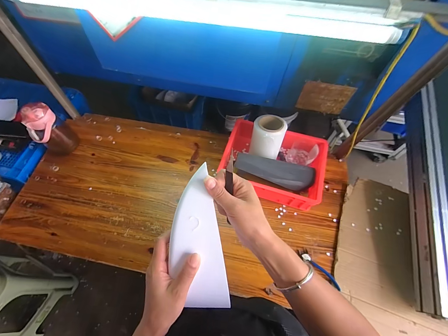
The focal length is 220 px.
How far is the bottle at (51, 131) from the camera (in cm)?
82.5
